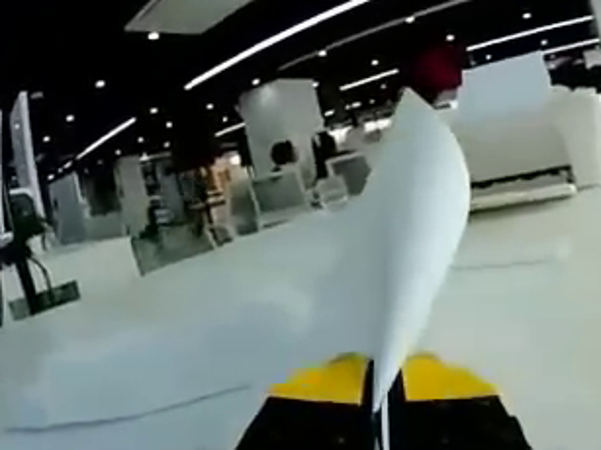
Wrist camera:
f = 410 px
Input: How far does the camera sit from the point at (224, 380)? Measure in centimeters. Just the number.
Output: 28
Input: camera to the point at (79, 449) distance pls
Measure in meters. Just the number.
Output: 0.20
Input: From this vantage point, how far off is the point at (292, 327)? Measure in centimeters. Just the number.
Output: 35
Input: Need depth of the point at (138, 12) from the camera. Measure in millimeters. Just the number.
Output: 2975
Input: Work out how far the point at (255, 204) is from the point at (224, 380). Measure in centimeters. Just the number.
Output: 309
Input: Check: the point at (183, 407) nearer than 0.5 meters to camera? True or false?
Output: True.
